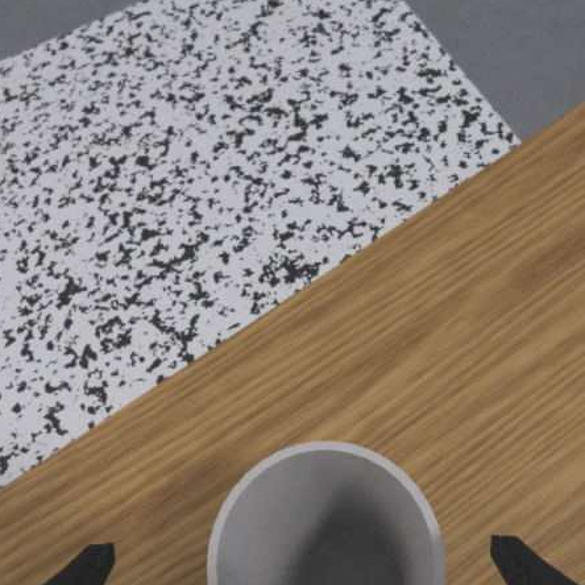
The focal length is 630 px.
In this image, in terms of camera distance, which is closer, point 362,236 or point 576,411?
point 576,411

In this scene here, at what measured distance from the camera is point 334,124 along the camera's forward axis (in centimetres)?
40.6

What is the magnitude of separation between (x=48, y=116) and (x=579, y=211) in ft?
1.185

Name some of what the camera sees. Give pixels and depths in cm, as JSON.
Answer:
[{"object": "cup", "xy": [327, 538], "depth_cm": 27.7}]

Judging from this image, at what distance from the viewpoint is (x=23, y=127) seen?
45.7cm

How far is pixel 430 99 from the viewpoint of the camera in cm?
40.3

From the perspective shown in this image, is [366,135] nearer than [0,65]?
Yes

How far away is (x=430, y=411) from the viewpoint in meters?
0.302

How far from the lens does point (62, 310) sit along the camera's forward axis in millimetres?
371

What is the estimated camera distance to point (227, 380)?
0.330m

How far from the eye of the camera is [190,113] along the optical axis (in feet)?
1.424

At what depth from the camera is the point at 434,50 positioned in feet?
1.388

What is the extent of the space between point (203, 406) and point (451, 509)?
133mm

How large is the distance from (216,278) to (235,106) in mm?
136

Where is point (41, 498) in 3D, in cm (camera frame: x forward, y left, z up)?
(31.5, 12.8, -10.5)

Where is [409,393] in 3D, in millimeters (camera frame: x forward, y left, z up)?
(309, -58, -50)

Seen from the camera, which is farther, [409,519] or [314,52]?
[314,52]

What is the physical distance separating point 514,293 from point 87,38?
376mm
